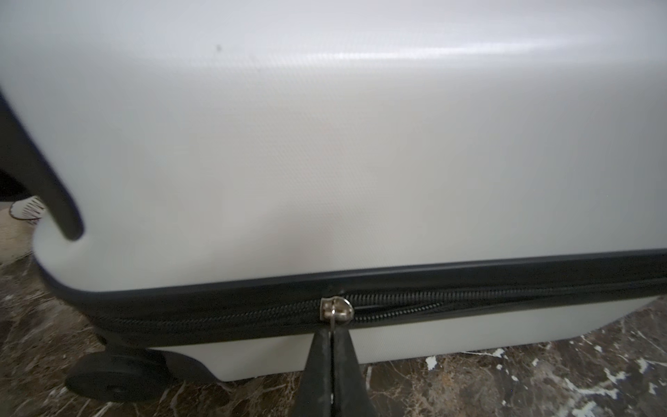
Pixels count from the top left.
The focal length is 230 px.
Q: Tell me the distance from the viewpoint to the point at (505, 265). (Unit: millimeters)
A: 94
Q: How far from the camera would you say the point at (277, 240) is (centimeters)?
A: 7.8
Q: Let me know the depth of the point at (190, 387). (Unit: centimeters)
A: 18.2
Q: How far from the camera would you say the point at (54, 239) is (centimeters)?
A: 7.2
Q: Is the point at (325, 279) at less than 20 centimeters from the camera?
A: yes
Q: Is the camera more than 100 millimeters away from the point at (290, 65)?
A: no
